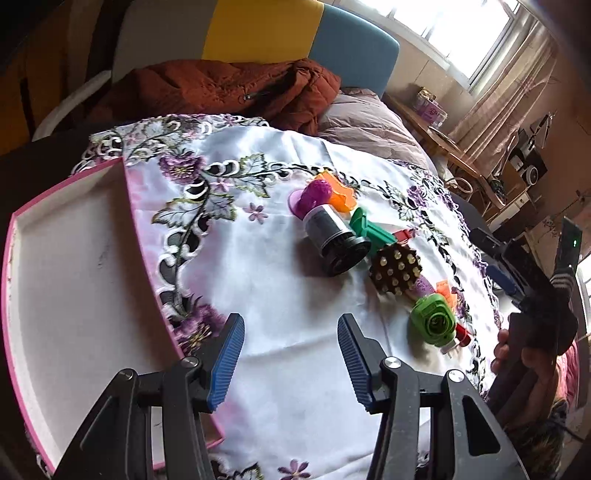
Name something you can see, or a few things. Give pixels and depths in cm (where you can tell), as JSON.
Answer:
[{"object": "rust jacket", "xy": [229, 88], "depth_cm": 45.6}, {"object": "purple toy", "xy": [314, 195], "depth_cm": 25.6}, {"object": "pink-rimmed white tray", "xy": [74, 280]}, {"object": "brown spiky brush", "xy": [395, 267], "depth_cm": 23.9}]

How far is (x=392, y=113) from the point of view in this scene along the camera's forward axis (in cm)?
58.2

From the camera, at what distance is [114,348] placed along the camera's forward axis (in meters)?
0.14

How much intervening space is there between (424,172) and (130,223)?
664 mm

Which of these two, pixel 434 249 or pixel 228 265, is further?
pixel 434 249

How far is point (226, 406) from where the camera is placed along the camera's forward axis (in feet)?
0.48

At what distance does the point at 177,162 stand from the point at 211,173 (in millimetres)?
53

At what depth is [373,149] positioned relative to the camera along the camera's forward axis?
1.679 feet

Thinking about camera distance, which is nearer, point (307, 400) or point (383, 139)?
point (307, 400)

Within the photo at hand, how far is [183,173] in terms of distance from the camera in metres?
0.25

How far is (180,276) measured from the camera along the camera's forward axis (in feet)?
0.64

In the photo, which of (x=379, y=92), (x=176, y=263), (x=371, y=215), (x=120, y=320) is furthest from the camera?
(x=379, y=92)

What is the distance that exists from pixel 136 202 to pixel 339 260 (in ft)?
0.75

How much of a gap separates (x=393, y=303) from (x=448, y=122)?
158.9cm

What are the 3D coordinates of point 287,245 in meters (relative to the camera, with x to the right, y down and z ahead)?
(-0.003, -0.013, 0.244)

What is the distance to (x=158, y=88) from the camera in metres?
0.39

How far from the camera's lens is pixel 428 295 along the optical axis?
0.833 ft

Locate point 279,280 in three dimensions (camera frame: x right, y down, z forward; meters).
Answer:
(-0.011, 0.022, 0.220)
